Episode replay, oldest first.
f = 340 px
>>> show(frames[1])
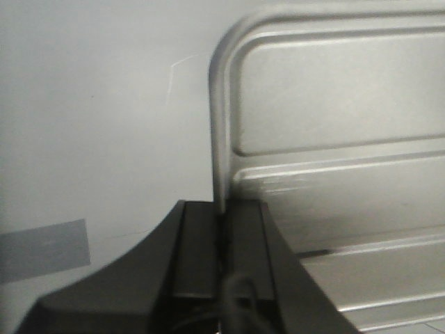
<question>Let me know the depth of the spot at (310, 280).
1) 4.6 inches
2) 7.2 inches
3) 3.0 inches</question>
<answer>3</answer>
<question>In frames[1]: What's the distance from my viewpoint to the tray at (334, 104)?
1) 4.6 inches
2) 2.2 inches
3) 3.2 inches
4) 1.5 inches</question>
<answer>1</answer>
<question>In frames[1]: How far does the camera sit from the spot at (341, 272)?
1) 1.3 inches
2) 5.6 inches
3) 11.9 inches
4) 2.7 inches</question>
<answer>2</answer>
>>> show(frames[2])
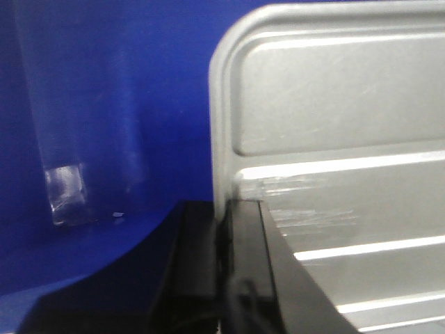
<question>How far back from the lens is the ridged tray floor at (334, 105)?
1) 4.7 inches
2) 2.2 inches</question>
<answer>1</answer>
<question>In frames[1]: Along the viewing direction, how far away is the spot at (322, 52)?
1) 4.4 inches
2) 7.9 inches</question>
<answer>1</answer>
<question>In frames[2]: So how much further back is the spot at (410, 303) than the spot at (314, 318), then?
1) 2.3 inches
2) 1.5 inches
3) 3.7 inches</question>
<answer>3</answer>
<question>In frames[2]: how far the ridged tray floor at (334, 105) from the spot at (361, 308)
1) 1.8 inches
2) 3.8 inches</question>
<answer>2</answer>
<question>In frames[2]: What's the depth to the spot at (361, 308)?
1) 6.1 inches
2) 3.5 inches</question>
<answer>1</answer>
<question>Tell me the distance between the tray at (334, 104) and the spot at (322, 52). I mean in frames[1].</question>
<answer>0.7 inches.</answer>
